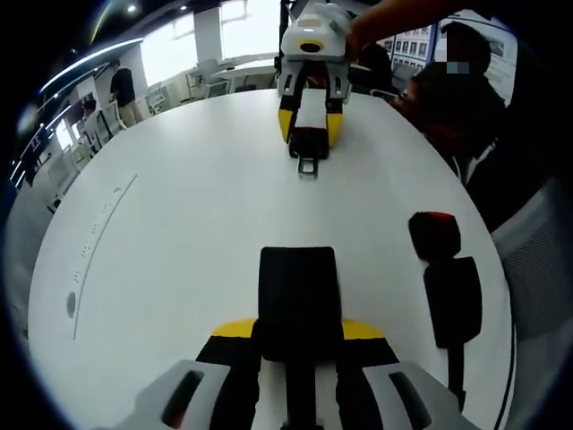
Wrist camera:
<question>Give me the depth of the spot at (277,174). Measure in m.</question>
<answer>0.218 m</answer>
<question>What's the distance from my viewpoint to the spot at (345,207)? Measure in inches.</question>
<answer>7.4 in</answer>
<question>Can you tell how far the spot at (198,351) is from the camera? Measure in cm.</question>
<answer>10.9 cm</answer>
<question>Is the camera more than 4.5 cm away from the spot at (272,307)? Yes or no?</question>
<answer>Yes</answer>
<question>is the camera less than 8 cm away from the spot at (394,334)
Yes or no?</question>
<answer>No</answer>
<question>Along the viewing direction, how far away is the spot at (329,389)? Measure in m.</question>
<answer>0.095 m</answer>
